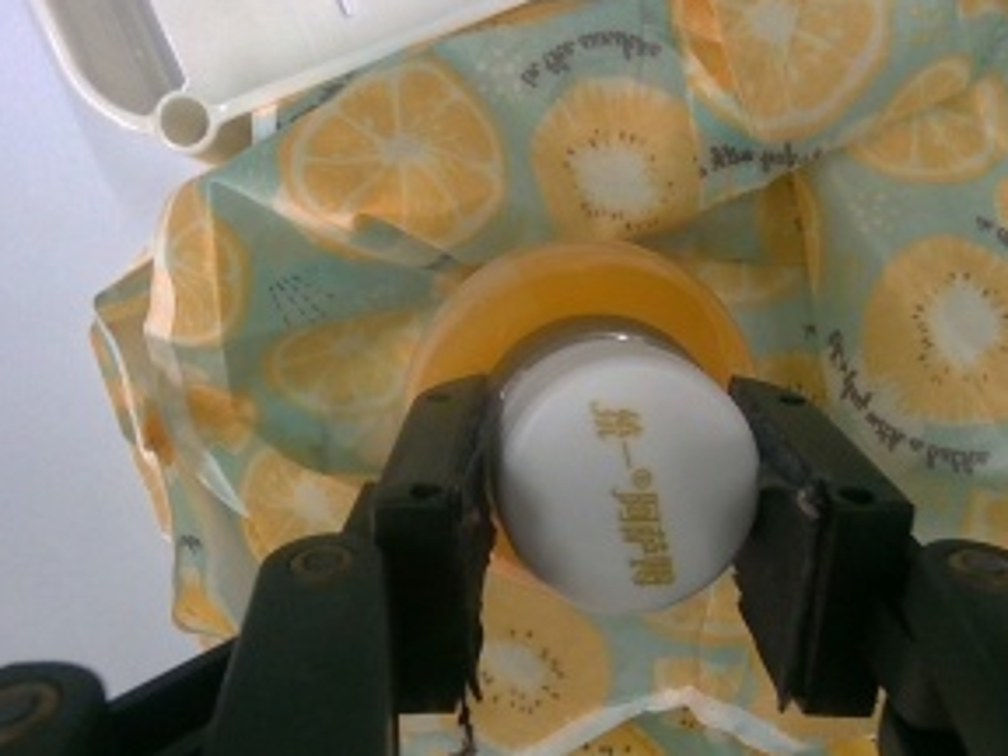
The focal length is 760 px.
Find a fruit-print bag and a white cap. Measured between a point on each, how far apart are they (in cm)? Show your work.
Fruit-print bag: at (936, 169), depth ≈ 19.4 cm
White cap: at (628, 456), depth ≈ 8.8 cm
Gap across the image ≈ 11.4 cm
Depth gap = 19.4 − 8.8 = 10.6 cm
Distance = √(gap across the image² + depth gap²) = √(11.4² + 10.6²) = 15.6 cm
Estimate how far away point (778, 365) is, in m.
0.227
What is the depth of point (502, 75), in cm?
17.1
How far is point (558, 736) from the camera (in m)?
0.190
